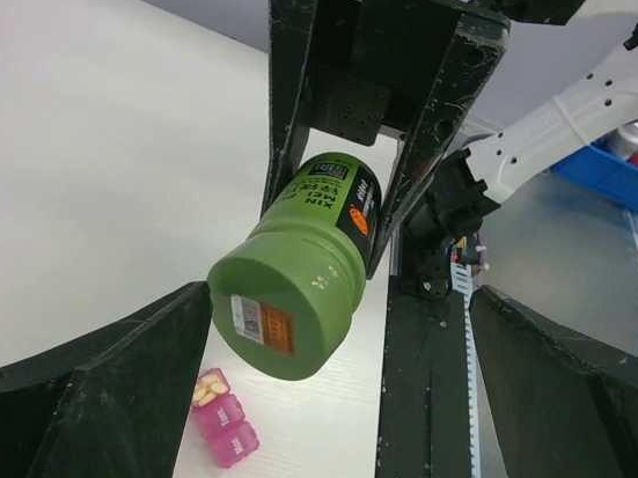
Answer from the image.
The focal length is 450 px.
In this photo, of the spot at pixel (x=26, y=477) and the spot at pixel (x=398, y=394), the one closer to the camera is the spot at pixel (x=26, y=477).
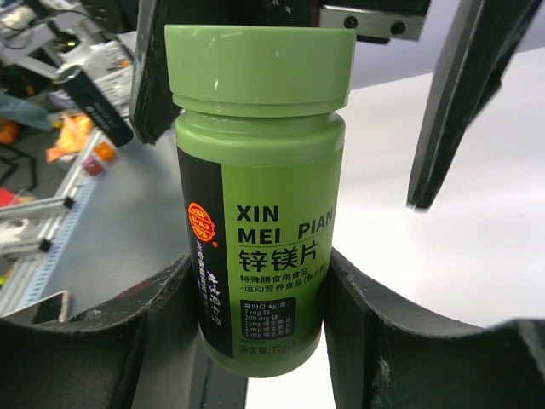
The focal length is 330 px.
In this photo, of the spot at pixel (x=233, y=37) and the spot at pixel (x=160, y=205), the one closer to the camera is the spot at pixel (x=233, y=37).
